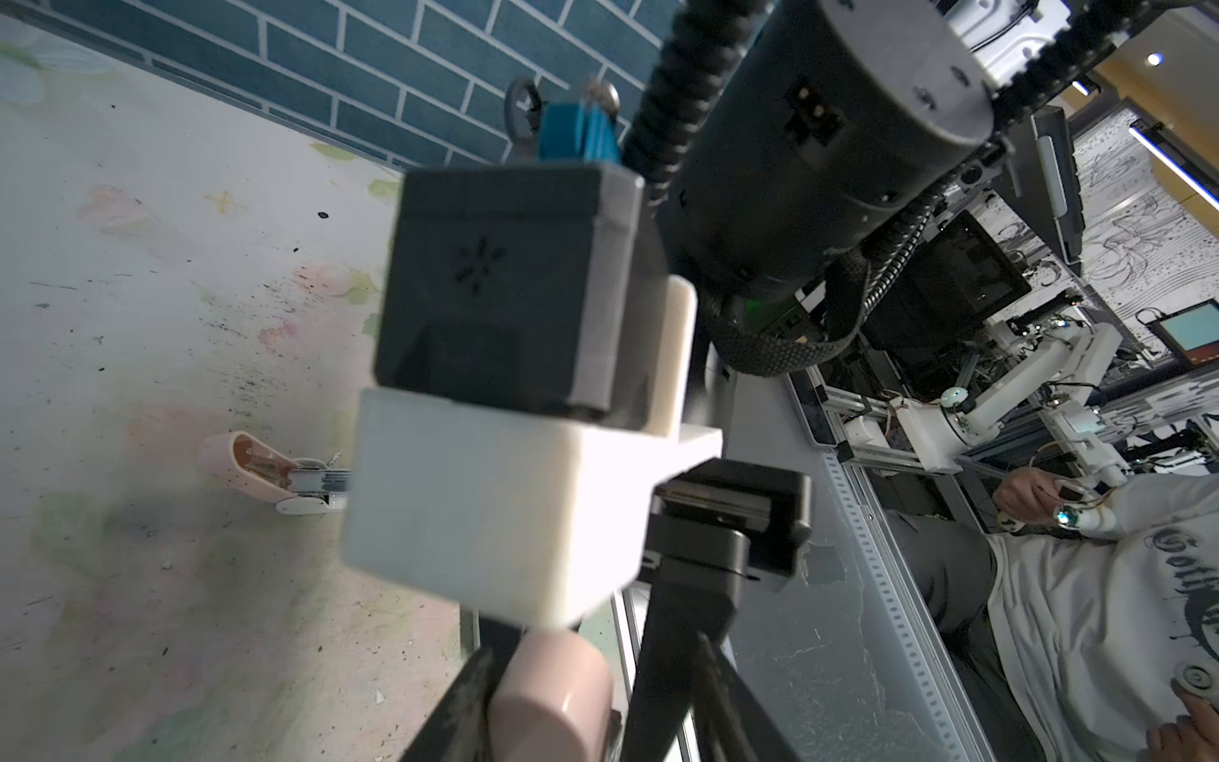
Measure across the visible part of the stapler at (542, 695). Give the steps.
Physical span ≈ 2.3 cm
Opposite edges: (493, 695), (611, 695)
Apparent span = 611 − 493 = 118 px
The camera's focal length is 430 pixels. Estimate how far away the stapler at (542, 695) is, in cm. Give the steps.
Depth = focal length × physical span / apparent span = 430 × 2.3 / 118 = 8.4 cm
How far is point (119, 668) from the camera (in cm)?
21.3
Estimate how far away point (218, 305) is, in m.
0.315
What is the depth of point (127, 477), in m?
0.246
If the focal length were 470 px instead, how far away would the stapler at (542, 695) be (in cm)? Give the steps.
Depth = focal length × physical span / apparent span = 470 × 2.3 / 118 = 9.2 cm
